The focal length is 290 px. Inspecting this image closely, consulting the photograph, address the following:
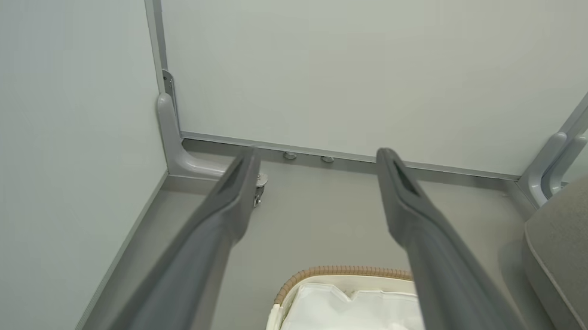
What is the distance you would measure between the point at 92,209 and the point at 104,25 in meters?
0.235

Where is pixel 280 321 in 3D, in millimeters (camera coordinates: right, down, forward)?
(-17, 212, 410)

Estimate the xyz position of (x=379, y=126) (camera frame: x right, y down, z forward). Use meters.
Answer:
(0.210, -0.096, 0.693)

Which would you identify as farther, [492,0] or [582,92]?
[582,92]

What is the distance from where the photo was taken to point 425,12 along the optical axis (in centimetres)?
51.8

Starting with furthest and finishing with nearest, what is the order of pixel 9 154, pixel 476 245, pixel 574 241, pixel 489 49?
pixel 476 245, pixel 489 49, pixel 574 241, pixel 9 154

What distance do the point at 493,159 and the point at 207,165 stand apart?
28.78 inches

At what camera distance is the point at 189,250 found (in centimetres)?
6.8

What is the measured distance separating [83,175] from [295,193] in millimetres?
460

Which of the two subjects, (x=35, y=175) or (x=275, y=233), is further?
(x=275, y=233)

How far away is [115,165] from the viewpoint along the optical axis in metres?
0.431

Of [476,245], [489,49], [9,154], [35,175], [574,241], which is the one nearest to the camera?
[9,154]

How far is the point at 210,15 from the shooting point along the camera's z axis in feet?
1.772

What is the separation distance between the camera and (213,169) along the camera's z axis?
2.069ft

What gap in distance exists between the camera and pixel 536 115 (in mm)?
653

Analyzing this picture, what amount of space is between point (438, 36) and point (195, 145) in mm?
646

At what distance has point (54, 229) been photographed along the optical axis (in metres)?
0.330

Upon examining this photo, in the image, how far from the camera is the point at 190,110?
0.685 meters

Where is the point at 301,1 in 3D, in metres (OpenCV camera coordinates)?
(0.015, -0.306, 0.516)

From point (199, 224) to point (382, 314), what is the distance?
1.577 ft

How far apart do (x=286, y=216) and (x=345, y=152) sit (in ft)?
0.737

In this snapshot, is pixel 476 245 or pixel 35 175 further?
pixel 476 245

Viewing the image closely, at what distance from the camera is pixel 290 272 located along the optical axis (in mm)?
585
